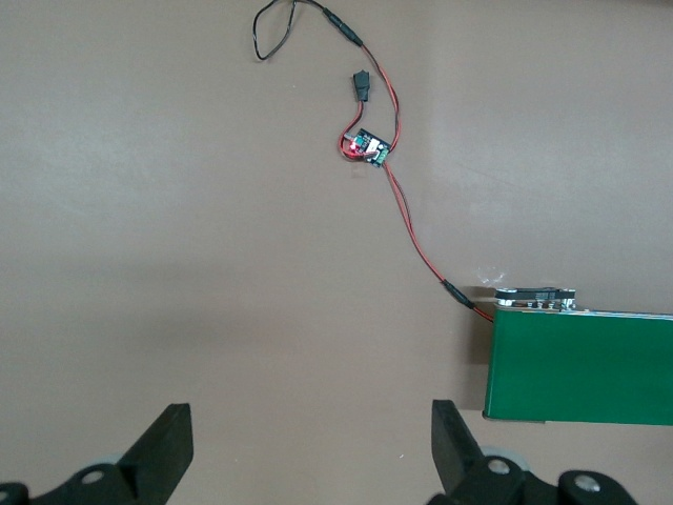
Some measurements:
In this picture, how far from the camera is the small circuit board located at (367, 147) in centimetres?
55.8 cm

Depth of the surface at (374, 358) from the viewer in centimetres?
60.4 cm

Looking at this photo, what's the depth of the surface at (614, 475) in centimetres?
63.4 cm

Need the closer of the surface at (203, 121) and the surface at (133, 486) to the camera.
the surface at (133, 486)

